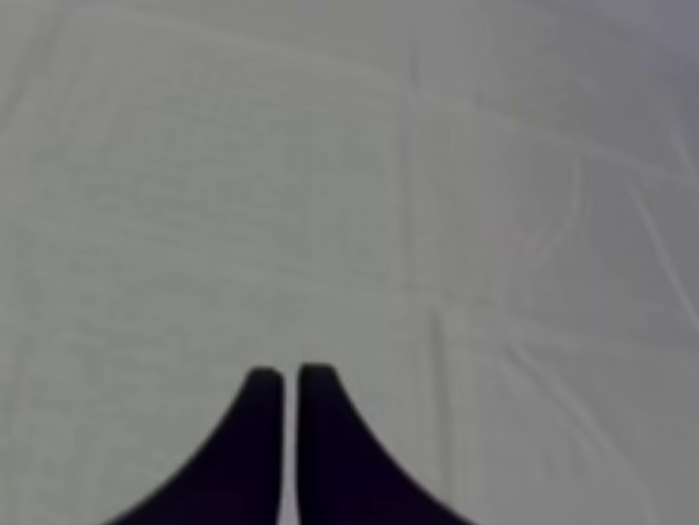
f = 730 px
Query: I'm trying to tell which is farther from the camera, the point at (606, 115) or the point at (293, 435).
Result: The point at (606, 115).
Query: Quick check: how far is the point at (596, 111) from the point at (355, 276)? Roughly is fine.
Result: Approximately 28cm.
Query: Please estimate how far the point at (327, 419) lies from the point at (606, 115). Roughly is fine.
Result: Approximately 49cm.
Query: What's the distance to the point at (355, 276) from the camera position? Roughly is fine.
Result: Approximately 35cm.
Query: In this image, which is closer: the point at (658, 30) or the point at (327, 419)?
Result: The point at (327, 419).
